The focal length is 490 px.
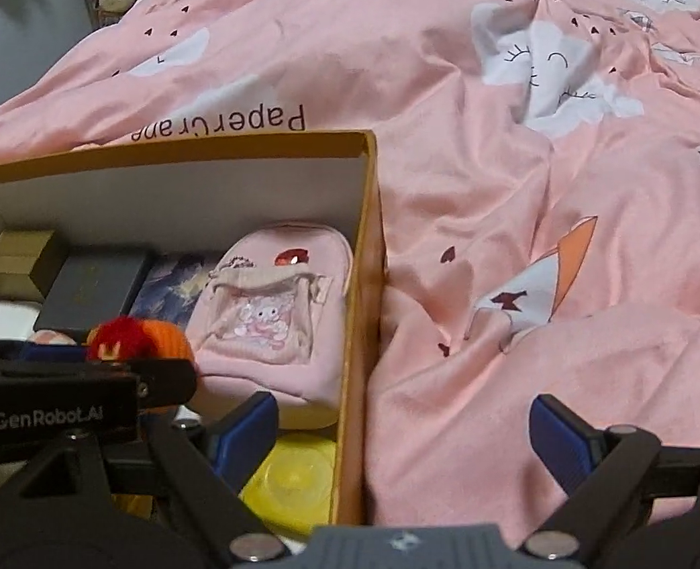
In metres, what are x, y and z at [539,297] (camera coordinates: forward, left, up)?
(0.248, -0.098, -0.007)

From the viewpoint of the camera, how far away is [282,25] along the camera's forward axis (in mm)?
445

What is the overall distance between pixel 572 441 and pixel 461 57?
1.296ft

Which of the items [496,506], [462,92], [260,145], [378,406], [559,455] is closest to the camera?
[559,455]

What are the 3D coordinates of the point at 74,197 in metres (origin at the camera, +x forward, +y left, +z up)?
(0.300, 0.188, 0.057)

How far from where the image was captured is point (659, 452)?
0.08m

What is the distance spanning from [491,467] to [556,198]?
0.23 m

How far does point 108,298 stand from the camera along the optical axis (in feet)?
0.98

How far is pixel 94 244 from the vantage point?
1.091 feet

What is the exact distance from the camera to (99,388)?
4.83 inches

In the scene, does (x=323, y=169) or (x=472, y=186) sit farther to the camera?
(x=472, y=186)

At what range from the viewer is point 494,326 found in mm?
225

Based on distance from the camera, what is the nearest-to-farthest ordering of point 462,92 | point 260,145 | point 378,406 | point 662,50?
point 378,406, point 260,145, point 462,92, point 662,50

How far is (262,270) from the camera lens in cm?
26.5

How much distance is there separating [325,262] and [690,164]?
26.5cm

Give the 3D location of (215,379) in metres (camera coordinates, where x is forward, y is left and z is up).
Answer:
(0.228, 0.064, -0.044)

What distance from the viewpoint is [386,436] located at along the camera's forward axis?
0.20m

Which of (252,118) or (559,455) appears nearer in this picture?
(559,455)

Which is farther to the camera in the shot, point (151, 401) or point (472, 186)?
point (472, 186)

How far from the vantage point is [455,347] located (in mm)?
267

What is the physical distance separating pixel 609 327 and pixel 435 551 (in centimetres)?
16.0

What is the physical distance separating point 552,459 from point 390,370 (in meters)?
0.13

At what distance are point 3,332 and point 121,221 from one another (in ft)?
0.40
